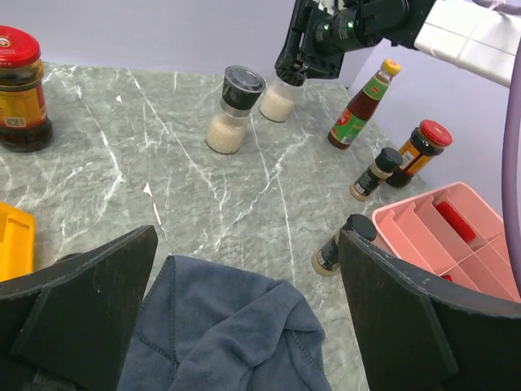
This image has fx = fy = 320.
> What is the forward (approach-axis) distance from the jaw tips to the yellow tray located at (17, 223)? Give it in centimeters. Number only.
9.4
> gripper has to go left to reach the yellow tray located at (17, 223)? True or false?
true
